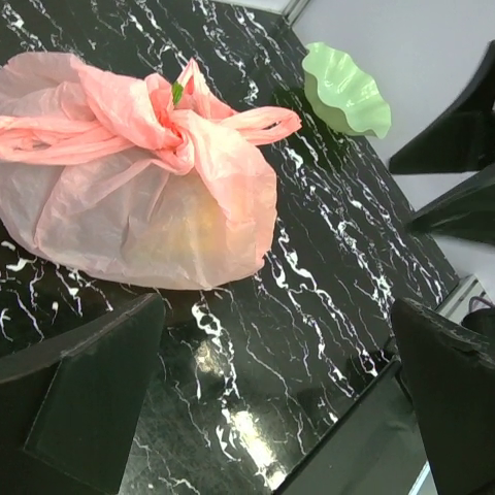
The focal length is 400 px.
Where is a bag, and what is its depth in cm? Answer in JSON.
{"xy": [126, 179], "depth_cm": 31.5}
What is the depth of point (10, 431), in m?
0.070
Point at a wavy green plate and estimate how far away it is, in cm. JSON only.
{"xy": [343, 95], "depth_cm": 85.3}
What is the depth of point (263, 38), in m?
0.798
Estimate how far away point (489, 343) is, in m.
0.101
